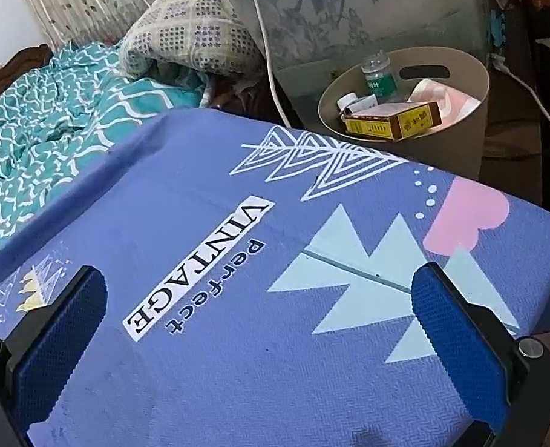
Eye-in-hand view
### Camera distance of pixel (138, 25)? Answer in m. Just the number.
0.736

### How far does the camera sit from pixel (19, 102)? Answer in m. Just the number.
1.787

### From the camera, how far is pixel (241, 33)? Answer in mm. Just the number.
680

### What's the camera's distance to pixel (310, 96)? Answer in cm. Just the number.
66.0

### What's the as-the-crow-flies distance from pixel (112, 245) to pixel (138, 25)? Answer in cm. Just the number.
58.2

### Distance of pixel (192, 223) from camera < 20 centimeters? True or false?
False.

